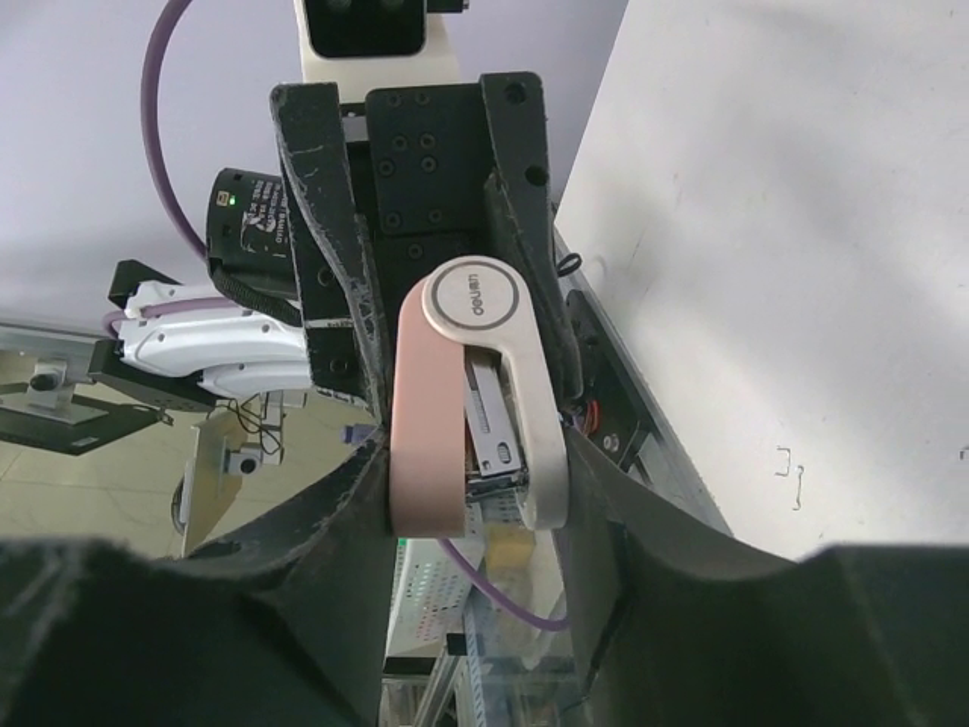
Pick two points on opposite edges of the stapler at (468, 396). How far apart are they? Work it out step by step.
Actual span ≈ 3.4 cm
Opposite edges: (394, 396), (553, 396)
Span in the image = 553 - 394 = 159 px
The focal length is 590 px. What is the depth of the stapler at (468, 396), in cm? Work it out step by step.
Distance = focal length · actual span / span in the image = 590 · 3.4 / 159 = 12.6 cm
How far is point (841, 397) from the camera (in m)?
0.251
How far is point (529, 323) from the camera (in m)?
0.135
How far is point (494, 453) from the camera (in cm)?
12.5
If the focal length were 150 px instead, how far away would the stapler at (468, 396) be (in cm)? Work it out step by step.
Distance = focal length · actual span / span in the image = 150 · 3.4 / 159 = 3.2 cm
